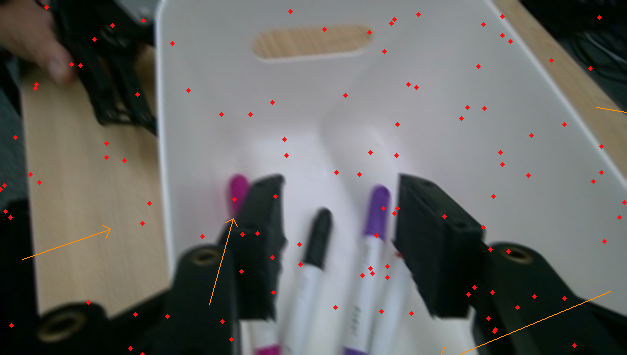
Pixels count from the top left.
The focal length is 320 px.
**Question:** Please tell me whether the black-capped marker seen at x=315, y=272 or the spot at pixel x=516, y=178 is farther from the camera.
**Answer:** The black-capped marker seen at x=315, y=272

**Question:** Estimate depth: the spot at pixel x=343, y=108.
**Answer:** 28.2 centimeters

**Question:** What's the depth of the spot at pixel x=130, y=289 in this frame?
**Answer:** 22.5 centimeters

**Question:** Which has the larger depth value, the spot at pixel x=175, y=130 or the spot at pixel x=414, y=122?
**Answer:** The spot at pixel x=414, y=122

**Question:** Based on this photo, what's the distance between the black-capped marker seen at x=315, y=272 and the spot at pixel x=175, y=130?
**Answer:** 14.6 centimeters

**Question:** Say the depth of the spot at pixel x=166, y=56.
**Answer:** 13.8 centimeters

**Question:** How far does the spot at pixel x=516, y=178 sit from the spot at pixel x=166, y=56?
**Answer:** 19.7 centimeters

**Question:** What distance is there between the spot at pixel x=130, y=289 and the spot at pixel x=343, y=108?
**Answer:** 21.6 centimeters

